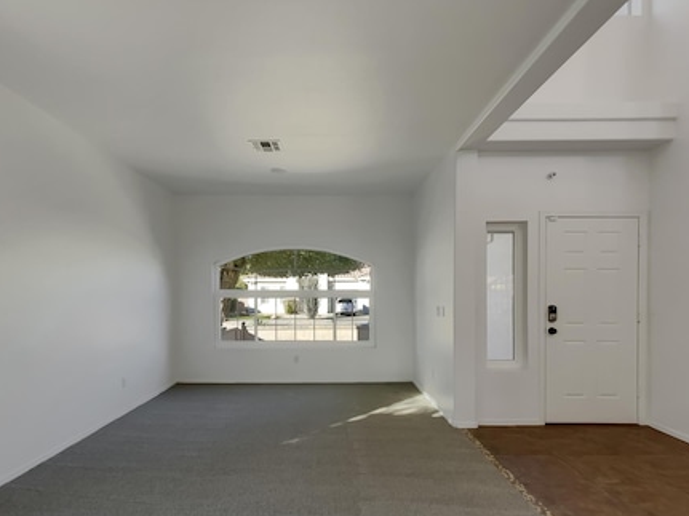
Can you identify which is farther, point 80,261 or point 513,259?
point 513,259

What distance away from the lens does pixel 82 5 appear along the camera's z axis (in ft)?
7.15

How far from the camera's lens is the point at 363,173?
525cm

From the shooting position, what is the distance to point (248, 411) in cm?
469

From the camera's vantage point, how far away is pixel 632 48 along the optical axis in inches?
190

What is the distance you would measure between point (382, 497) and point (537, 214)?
118 inches

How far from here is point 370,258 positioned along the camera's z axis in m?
6.40

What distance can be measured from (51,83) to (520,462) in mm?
4173

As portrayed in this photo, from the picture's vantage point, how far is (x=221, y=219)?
634cm

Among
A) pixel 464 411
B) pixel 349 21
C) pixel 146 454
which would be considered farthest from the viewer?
pixel 464 411

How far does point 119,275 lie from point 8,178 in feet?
5.48

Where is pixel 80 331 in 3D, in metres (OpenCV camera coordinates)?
(-2.27, 0.64, 3.79)

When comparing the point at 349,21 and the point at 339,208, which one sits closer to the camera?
the point at 349,21

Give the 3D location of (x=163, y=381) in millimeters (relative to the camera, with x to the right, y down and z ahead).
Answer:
(-2327, 1594, 5646)

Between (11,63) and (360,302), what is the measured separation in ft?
15.4

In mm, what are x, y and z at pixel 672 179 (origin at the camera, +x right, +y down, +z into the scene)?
(2871, -663, 4214)

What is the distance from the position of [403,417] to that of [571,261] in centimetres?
220

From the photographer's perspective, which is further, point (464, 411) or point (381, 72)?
point (464, 411)

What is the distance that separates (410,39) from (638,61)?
139 inches

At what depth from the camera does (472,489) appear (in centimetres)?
282

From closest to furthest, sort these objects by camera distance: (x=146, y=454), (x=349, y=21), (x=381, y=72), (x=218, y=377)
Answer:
(x=349, y=21) → (x=381, y=72) → (x=146, y=454) → (x=218, y=377)

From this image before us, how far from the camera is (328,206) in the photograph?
6.42 m

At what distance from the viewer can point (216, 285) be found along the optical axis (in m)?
6.38
